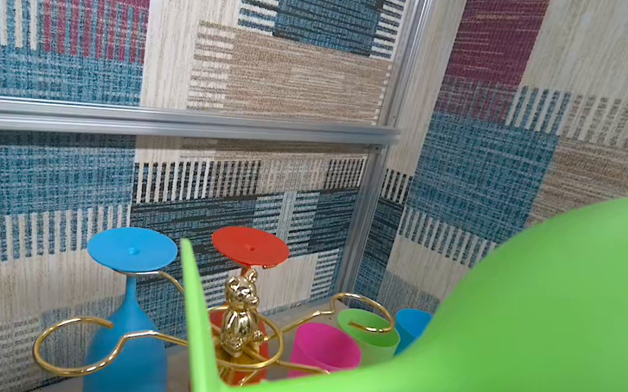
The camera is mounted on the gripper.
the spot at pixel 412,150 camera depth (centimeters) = 92.3
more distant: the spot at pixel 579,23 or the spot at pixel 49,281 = spot at pixel 579,23
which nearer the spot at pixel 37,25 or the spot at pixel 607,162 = spot at pixel 37,25
